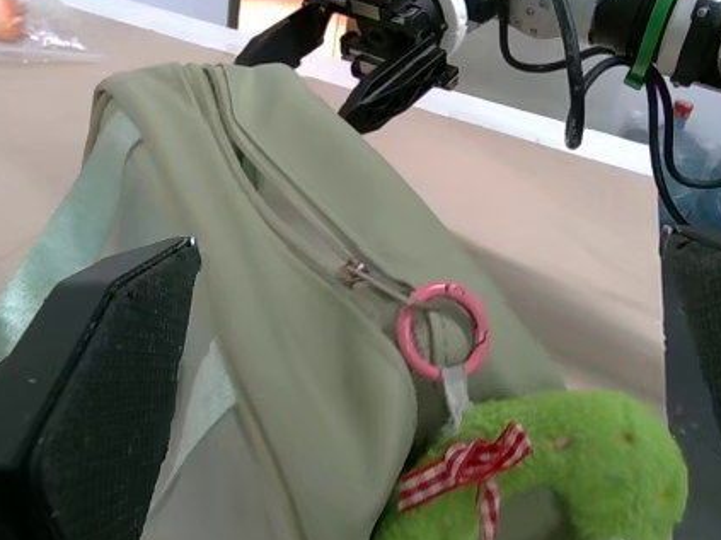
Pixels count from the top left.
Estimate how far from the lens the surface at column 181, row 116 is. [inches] approx. 9.3 inches
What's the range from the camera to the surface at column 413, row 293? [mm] approx. 178 millimeters
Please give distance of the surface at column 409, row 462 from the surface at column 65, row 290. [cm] approx. 10.7 centimeters
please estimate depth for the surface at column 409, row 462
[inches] approx. 6.5 inches
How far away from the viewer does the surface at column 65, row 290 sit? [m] approx. 0.079 meters
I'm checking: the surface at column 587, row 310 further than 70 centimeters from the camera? no
